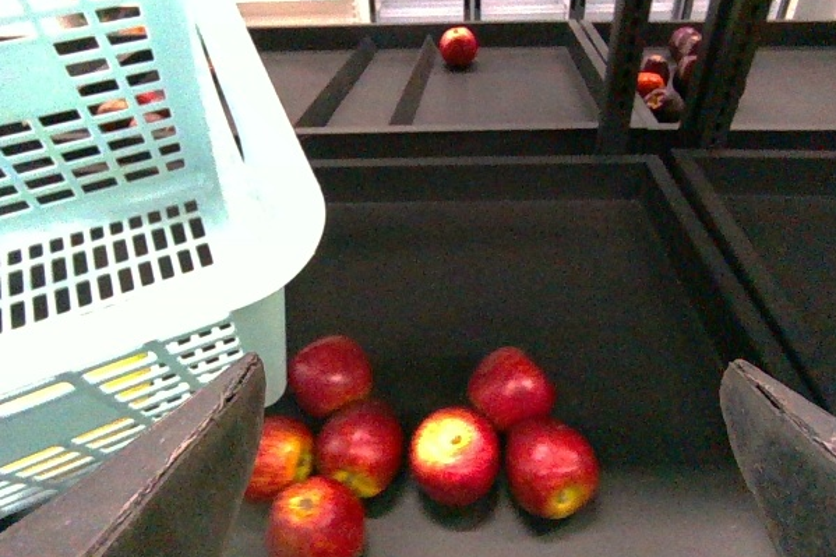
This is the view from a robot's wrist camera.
Question: Please report the left/right offset of the basket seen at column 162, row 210 from the gripper.
Answer: Left 0.224 m.

Question: Tell me how much farther the gripper must advance to line up with the basket.
Answer: ~0.302 m.

